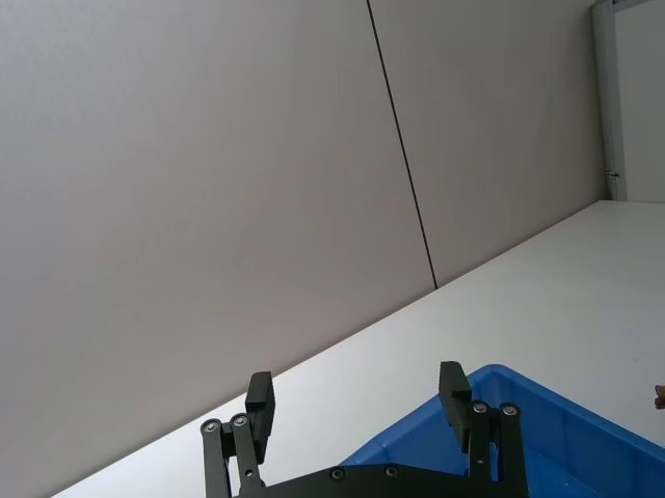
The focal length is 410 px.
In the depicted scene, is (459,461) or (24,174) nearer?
(459,461)

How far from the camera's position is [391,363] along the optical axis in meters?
0.501

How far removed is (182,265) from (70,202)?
0.419 ft

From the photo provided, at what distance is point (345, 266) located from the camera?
570 mm

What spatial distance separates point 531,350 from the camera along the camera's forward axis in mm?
456

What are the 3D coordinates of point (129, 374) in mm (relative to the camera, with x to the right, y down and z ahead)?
(-230, 148, 456)

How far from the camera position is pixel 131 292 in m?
0.445

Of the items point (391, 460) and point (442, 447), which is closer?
point (391, 460)

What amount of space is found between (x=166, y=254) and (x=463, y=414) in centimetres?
39.1

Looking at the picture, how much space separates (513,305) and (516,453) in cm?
45.7

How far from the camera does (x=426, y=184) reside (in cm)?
61.6

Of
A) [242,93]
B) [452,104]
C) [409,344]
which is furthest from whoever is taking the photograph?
[452,104]

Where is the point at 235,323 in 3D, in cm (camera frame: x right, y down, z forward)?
(-12.2, 10.0, 50.7)

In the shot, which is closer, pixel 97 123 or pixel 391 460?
pixel 391 460

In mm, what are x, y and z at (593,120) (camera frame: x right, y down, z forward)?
(503, -236, 786)

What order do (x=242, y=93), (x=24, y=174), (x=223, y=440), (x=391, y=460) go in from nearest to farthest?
(x=223, y=440) < (x=391, y=460) < (x=24, y=174) < (x=242, y=93)

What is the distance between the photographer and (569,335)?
1.511ft

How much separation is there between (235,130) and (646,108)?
0.706 meters

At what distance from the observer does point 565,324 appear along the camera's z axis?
481mm

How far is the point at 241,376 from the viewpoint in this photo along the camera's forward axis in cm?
52.1

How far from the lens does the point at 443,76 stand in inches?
23.74

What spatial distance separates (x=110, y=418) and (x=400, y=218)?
0.443 meters

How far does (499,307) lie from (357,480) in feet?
1.617
